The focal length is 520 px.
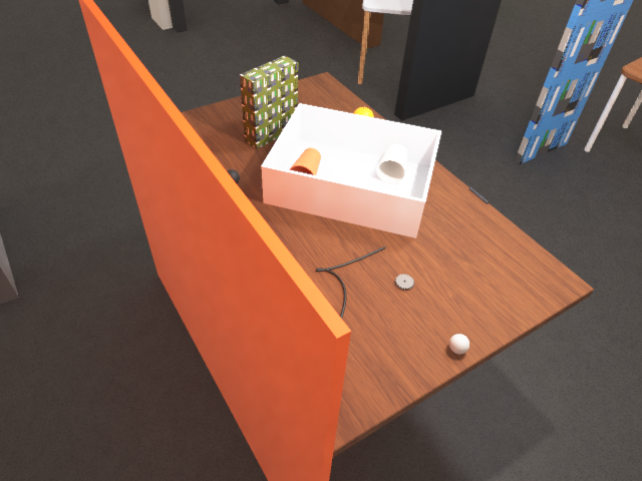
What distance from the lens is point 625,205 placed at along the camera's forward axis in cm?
243.0

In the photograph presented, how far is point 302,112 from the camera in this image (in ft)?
4.81

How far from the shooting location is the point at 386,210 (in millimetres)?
1240

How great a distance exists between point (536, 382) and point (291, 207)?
1086mm

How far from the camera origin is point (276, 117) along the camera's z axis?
58.48 inches

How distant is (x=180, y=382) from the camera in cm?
171.5

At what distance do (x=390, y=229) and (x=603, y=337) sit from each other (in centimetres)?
114.0

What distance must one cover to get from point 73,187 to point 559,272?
6.759ft

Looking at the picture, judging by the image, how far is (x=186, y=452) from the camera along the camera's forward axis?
155.7cm

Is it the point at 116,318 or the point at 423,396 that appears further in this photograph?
the point at 116,318

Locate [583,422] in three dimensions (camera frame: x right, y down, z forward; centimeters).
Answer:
(84.9, 58.9, 167.6)

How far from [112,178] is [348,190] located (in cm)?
158.1

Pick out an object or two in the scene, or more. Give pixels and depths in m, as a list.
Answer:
- box (268,99): 1.421 m
- gear (404,282): 1.174 m
- ball (458,344): 1.025 m

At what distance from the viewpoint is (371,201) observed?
123.3 cm

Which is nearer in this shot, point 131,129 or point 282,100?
point 131,129

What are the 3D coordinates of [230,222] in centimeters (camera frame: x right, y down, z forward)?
(-14.4, -2.8, 82.1)

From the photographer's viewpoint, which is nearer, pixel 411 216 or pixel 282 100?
pixel 411 216

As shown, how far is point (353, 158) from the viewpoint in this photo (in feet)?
4.86
